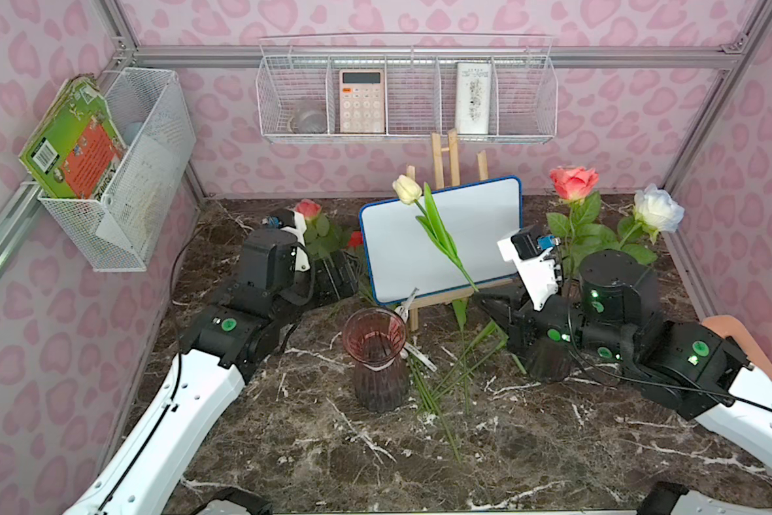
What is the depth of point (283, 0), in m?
0.911
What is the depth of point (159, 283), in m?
1.102
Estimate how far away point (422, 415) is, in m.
0.882
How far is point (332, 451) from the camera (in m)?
0.845
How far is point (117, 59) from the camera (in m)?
0.925
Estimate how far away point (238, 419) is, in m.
0.878
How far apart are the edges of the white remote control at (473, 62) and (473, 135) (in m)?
0.136
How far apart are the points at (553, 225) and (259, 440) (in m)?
0.623
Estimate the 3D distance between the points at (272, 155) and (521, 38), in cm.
62.5
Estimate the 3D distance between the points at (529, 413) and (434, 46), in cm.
72.4
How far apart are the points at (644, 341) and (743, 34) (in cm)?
78.5
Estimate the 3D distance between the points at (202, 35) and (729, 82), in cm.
106.4
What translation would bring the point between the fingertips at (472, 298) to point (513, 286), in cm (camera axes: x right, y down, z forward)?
4.5, -2.0, -4.3
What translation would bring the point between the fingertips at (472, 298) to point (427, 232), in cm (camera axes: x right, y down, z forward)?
-6.0, -8.7, 2.9
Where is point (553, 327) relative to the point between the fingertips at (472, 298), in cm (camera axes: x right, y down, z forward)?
7.9, 2.1, -9.5
